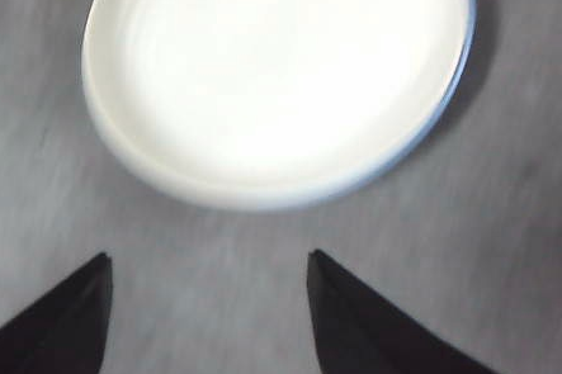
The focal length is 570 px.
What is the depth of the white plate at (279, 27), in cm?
31.0
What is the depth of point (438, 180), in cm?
27.6
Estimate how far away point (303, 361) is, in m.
0.275
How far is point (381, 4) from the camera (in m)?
0.306
